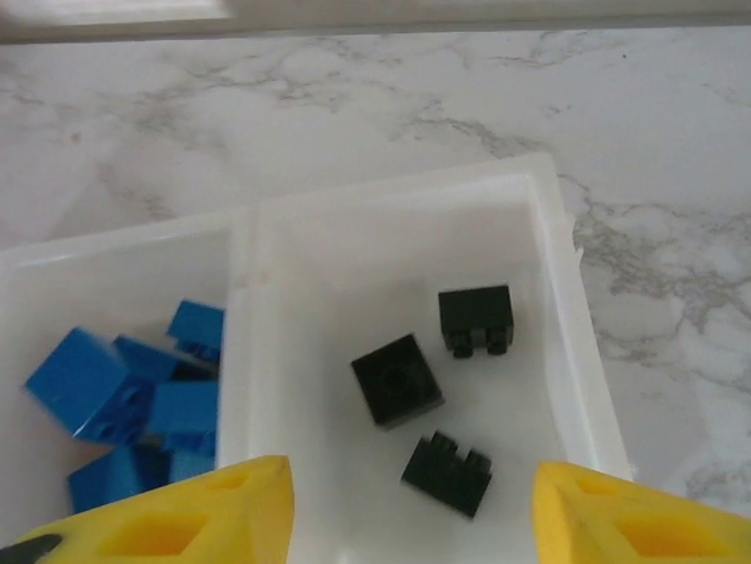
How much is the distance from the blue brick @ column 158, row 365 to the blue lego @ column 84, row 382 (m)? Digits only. 0.034
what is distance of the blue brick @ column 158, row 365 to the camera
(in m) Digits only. 0.242
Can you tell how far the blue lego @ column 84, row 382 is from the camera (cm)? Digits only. 21.1
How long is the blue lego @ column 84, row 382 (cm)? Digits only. 5.0
